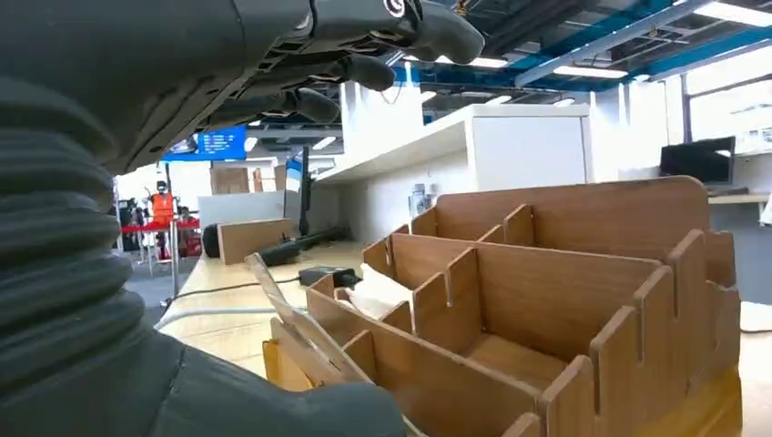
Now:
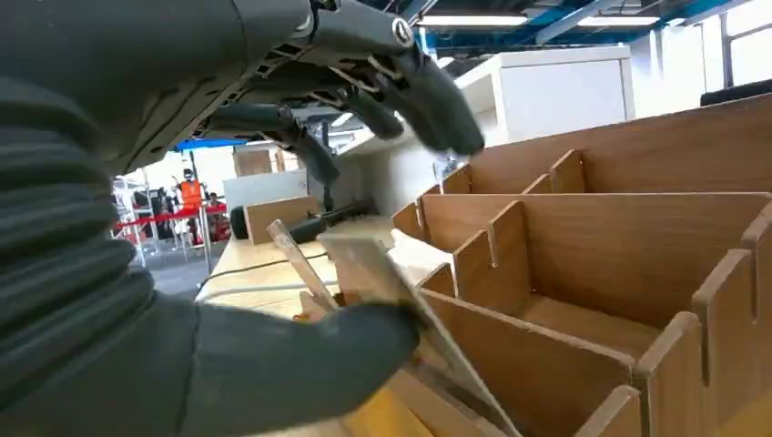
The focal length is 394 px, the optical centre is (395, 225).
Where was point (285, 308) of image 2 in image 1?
[254, 332]
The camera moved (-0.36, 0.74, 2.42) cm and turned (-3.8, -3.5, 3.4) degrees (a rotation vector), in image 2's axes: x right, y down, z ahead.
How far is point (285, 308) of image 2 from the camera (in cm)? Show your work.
Match in image 1: (254, 332)
Lens distortion: small
Without the rotation = (254, 332) rotated by (3.8, 3.5, -3.4) degrees = (288, 310)
Shift in x = 288 - 285 = 3 px, too small to triangulate
Depth by eye ≈ 46.2 cm
